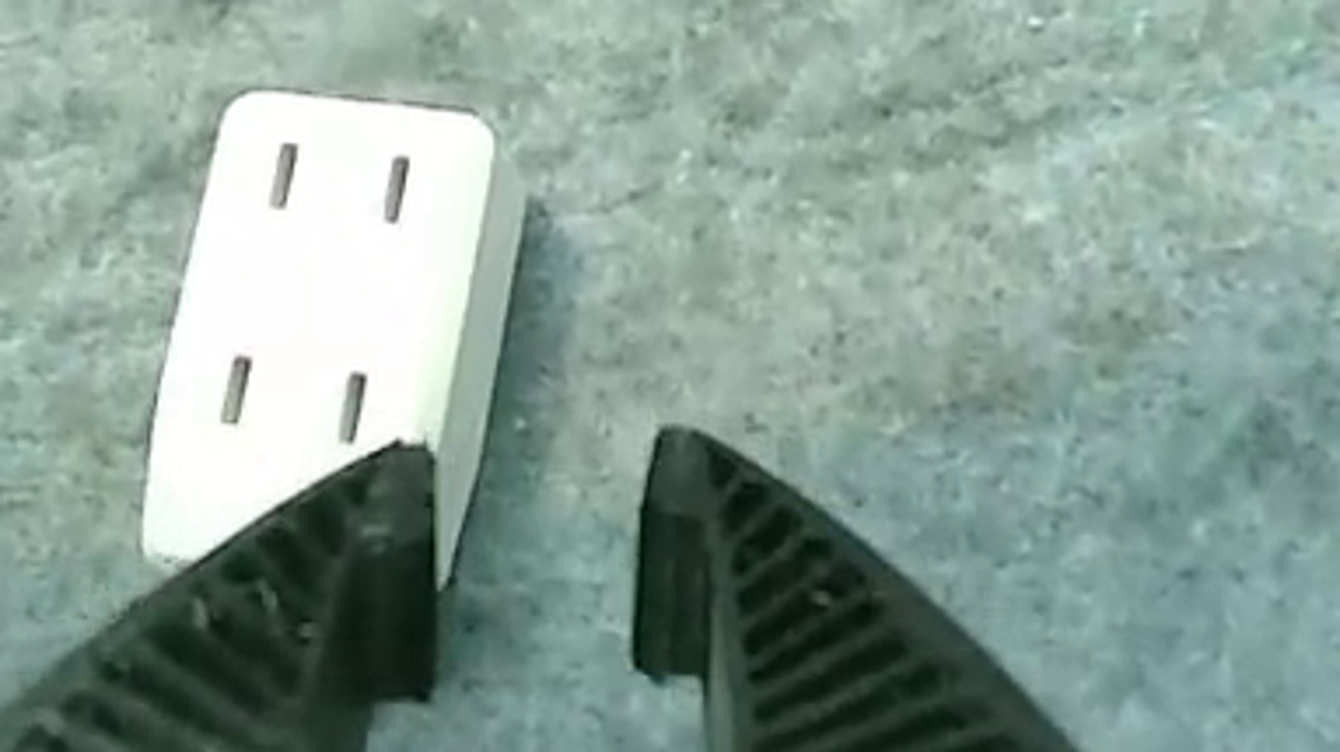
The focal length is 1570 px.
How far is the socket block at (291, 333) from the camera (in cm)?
15.9
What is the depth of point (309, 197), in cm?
15.9
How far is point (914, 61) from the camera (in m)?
0.18
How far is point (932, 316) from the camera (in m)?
0.17
